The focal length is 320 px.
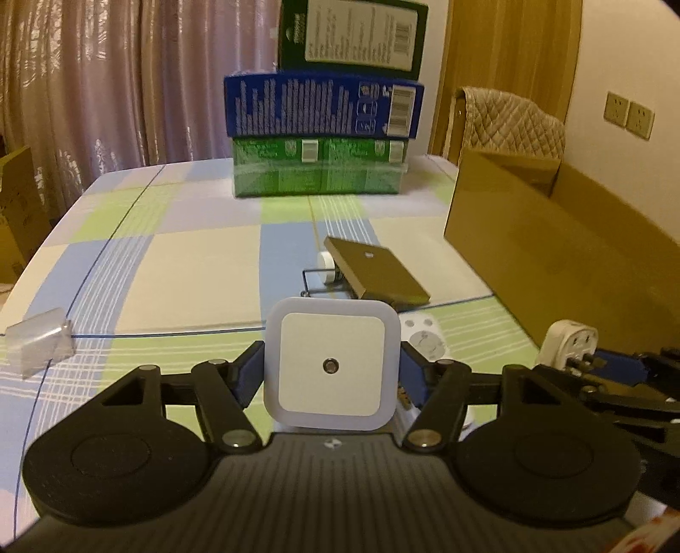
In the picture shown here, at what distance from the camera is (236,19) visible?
3.180 feet

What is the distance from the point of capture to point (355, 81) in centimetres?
37.8

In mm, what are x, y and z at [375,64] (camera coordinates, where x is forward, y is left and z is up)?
(369, -59, 283)

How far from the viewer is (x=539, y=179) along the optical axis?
38.6 cm

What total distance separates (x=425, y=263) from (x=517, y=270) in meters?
0.11

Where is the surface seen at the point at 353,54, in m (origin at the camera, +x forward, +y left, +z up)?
(0.356, -0.028, 0.290)

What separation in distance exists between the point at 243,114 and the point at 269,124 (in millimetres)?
39

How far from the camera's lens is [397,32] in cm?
34.0

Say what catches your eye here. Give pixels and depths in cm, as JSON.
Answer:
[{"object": "checked tablecloth", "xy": [178, 263], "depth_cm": 33.1}, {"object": "square white night light", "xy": [331, 366], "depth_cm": 13.5}]

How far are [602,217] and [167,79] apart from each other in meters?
1.49

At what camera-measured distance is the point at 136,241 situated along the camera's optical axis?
35.9cm

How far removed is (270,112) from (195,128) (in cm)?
106.8

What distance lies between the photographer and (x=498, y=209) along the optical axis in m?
0.30

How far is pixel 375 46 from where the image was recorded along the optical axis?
352 millimetres

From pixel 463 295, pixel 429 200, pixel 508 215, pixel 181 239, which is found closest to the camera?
pixel 508 215

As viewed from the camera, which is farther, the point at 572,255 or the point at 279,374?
the point at 572,255

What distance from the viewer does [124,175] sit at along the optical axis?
0.53 m

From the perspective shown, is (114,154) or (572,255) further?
(114,154)
